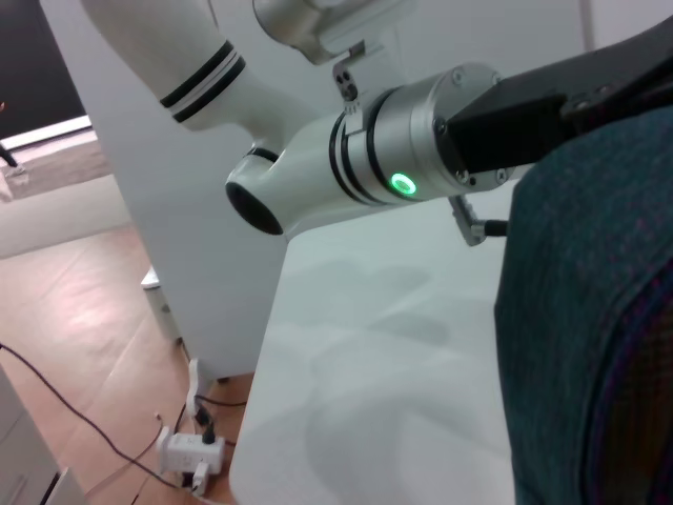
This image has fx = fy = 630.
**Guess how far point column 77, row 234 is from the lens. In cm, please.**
355.4 cm

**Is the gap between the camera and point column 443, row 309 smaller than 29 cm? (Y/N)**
N

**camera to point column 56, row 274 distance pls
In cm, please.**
312.6 cm

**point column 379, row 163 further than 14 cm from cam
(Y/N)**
Y

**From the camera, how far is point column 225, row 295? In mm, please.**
1659 mm

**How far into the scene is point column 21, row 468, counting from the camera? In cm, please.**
126.2 cm

